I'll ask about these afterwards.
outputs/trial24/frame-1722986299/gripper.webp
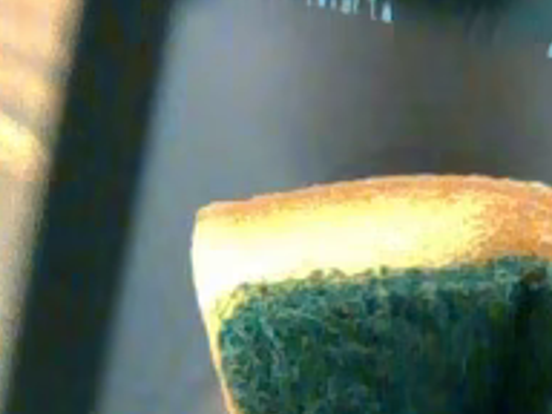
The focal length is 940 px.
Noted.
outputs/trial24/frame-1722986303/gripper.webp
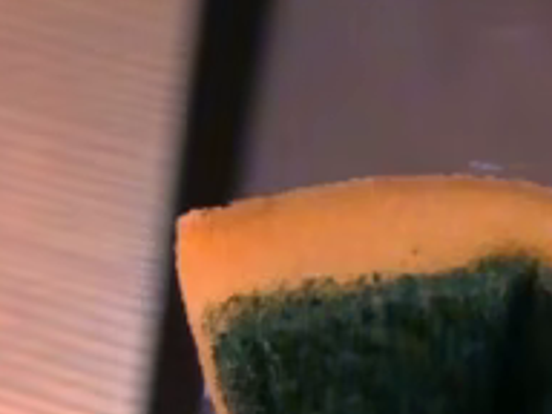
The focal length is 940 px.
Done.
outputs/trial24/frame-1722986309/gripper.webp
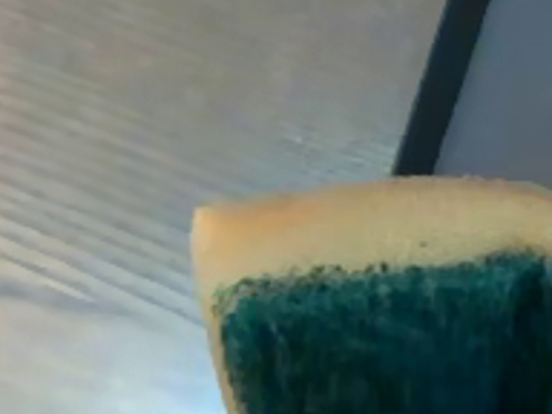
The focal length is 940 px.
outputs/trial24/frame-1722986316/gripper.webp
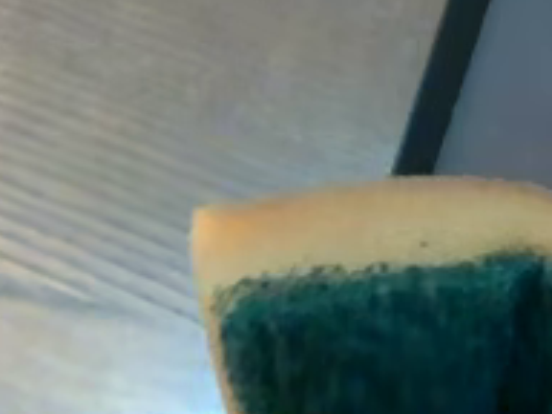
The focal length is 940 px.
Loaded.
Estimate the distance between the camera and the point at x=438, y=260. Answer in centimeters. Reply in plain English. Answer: Somewhere near 7.3 cm.
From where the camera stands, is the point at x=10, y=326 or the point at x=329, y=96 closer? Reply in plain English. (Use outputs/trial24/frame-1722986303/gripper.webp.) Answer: The closer one is the point at x=329, y=96.
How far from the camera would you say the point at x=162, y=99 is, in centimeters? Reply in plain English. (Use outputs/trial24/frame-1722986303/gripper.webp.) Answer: Roughly 26.3 cm from the viewpoint.
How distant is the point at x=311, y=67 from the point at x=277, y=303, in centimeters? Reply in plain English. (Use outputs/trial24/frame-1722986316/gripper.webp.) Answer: It comes to 25.6 cm.
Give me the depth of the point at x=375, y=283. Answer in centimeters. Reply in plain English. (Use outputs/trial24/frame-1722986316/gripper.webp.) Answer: Looks like 7.3 cm.
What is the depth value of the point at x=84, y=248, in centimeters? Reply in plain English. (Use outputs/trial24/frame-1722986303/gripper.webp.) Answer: About 28.2 cm from the camera.
